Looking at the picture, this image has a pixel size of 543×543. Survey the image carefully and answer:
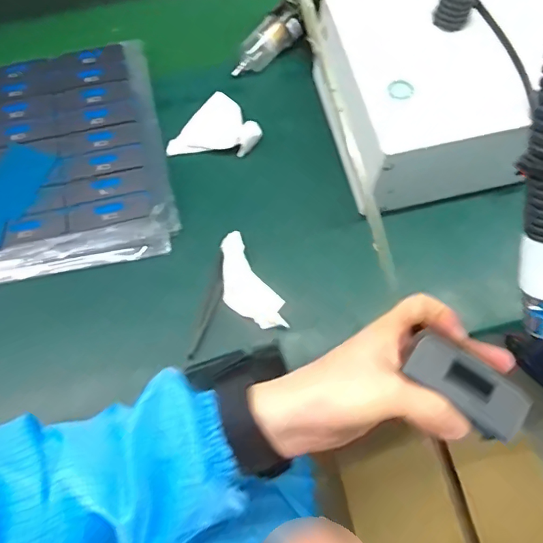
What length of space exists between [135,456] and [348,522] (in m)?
0.606

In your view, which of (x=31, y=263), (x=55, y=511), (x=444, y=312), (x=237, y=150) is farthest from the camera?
(x=237, y=150)

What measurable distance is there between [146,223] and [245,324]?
128mm

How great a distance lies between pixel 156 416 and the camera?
0.894 feet

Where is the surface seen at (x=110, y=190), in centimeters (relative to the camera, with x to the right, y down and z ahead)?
(-14.7, -7.3, 43.5)

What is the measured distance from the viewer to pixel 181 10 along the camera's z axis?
58.4 cm

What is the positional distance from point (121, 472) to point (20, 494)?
58 millimetres

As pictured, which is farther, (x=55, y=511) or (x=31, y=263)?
(x=31, y=263)

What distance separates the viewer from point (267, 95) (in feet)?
1.612

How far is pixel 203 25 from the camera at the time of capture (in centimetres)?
59.7

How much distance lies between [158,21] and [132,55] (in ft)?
0.355

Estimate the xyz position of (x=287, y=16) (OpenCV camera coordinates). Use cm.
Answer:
(1.6, -25.2, 47.3)

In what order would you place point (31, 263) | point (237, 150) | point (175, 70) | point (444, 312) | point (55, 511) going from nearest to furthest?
point (55, 511)
point (444, 312)
point (31, 263)
point (237, 150)
point (175, 70)

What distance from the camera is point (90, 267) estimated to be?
1.390 feet

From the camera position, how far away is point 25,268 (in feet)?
1.373

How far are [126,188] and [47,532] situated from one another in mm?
280

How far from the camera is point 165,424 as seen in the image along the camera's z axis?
0.893ft

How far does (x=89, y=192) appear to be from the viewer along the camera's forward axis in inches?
17.10

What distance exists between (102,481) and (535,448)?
3.546ft

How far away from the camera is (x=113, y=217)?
428 mm

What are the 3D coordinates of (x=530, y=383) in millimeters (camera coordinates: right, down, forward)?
(570, 246, 1057)

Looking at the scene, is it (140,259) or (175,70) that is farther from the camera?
(175,70)
